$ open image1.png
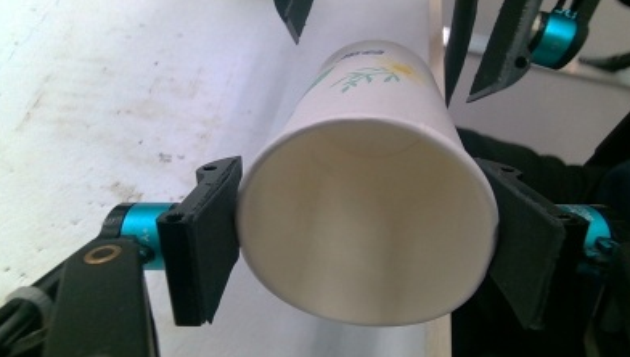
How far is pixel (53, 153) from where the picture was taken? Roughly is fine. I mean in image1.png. Around 0.22m
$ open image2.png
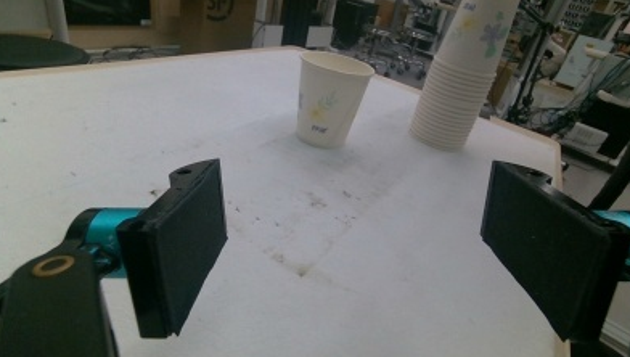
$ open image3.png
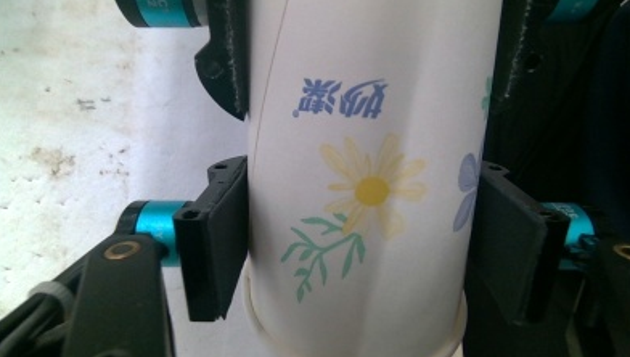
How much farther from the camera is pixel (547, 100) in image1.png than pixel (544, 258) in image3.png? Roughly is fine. 0.93m
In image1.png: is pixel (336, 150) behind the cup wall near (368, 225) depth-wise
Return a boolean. True
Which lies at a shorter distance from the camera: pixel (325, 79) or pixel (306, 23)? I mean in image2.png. Pixel (325, 79)
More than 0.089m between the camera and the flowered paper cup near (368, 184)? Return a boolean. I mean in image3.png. False
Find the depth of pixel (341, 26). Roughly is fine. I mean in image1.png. Around 0.28m
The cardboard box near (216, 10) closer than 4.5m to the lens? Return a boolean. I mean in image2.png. True
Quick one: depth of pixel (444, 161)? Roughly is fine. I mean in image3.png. Around 0.06m
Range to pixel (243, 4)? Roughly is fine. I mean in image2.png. Around 2.56m
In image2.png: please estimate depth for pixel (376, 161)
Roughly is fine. Around 0.35m
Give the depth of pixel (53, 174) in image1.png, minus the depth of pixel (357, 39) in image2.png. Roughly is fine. -3.31m
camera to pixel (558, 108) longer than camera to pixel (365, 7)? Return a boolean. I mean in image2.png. False
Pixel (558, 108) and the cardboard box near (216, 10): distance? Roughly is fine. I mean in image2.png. Around 2.52m
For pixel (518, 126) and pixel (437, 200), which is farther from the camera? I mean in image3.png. Pixel (518, 126)
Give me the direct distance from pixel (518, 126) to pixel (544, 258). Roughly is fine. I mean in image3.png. Around 0.25m
